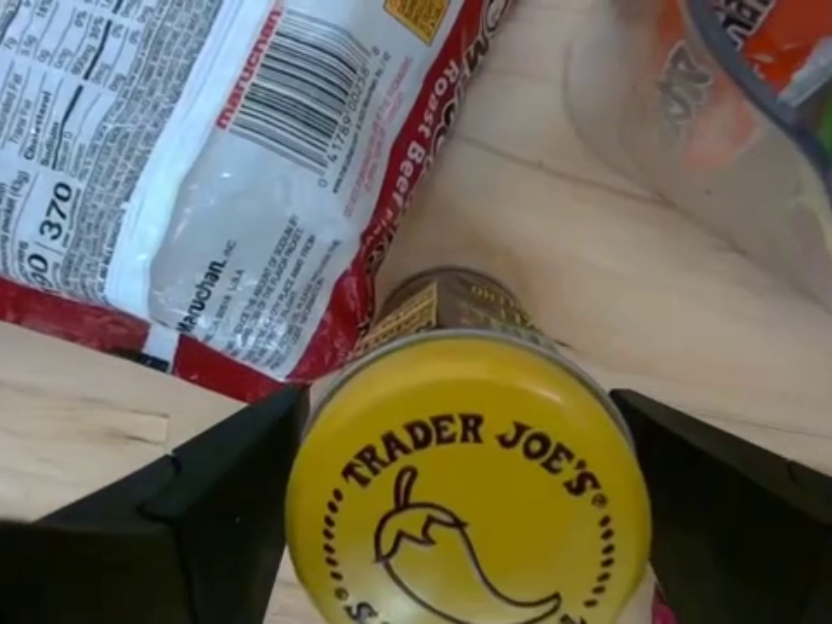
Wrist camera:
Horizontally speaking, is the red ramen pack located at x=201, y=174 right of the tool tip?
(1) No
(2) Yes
1

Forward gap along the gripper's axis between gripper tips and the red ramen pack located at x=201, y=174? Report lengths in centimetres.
2.1 centimetres

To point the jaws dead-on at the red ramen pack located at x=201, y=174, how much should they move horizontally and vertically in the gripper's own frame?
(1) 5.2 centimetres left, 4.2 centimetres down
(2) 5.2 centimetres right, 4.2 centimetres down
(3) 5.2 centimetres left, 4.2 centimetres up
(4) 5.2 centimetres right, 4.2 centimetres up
3

